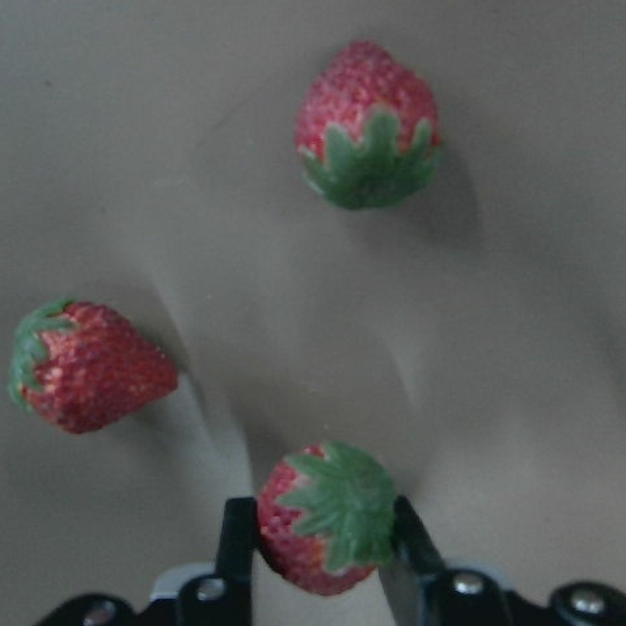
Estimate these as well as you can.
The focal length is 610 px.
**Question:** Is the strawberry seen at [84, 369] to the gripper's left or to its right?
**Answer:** Left

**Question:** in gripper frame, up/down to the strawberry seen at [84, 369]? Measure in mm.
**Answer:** Up by 48mm

